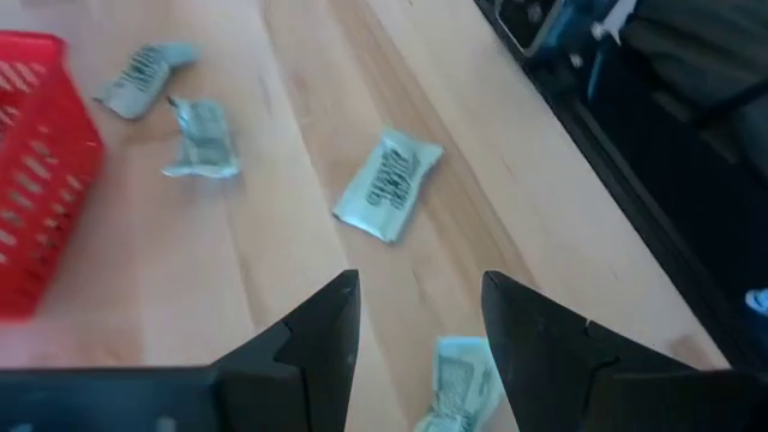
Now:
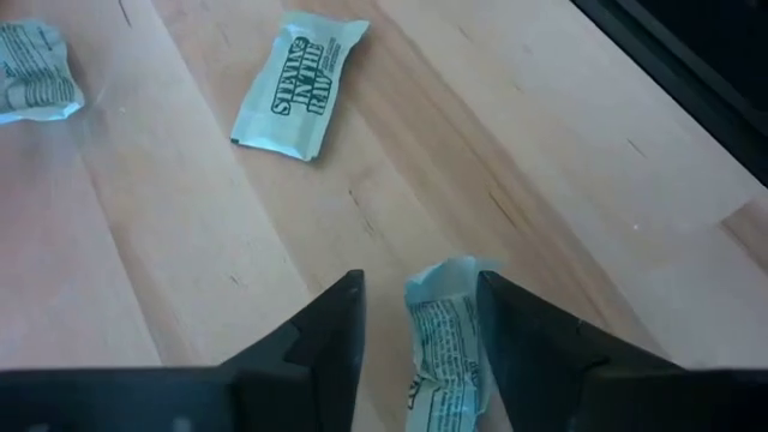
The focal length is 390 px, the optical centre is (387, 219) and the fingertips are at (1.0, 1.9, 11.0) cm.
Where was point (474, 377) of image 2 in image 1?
[464, 421]
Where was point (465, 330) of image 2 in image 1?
[473, 388]
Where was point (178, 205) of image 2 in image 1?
[289, 255]
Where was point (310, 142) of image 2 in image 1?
[389, 228]
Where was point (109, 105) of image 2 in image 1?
[251, 172]
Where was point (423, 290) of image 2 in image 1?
[457, 353]
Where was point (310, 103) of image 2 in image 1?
[393, 200]
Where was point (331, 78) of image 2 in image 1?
[411, 185]
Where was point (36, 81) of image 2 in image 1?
[207, 145]
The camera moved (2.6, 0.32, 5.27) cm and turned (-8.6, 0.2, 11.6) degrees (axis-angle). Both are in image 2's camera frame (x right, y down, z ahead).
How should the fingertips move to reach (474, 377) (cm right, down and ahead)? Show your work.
Same point in image 1: (464, 421)
Lens distortion: small
With the camera's turn undone = (464, 421) rotated by (8.6, -0.2, -11.6) degrees = (489, 334)
Disparity in y = 334 - 377 = -43 px
Pixels from centre = 334 - 219 = 115 px
Depth = (focal length * move down - pixels from centre * move ahead) / disparity = (390 * 0.32 - 115 * 5.27) / (-43) = (124.8 - 606.05) / (-43) = -481.25 / (-43) = 11.2 cm
Right of the camera = (x - centre x) * depth / focal length = (474 - 387) * 11.2 / 390 = 2.5 cm
Down from the camera = (y - centre y) * depth / focal length = (377 - 219) * 11.2 / 390 = 4.5 cm
Offset = (right, down, depth) - fingertips = (2.5, 4.5, 11.2) - (1.0, 1.9, 11.0) = (1.5, 2.6, 0.2) cm
Between the fingers? no
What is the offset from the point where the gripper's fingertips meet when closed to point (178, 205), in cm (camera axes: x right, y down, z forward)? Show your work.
Same point in image 1: (289, 255)
Lens distortion: small
With the camera's turn undone = (289, 255) rotated by (8.6, -0.2, -11.6) degrees = (291, 216)
Disparity in x = 291 - 178 = 113 px
Pixels from centre = 291 - 387 = -96 px
Depth = (focal length * move right - pixels from centre * move ahead) / disparity = (390 * 2.6 - (-96) * 5.27) / 113 = (1014 - (-505.92)) / 113 = 1519.92 / 113 = 13.5 cm
Right of the camera = (x - centre x) * depth / focal length = (178 - 387) * 13.5 / 390 = -7.2 cm
Down from the camera = (y - centre y) * depth / focal length = (205 - 219) * 13.5 / 390 = -0.5 cm
Offset = (right, down, depth) - fingertips = (-7.2, -0.5, 13.5) - (1.0, 1.9, 11.0) = (-8.2, -2.4, 2.5) cm
Between the fingers? no
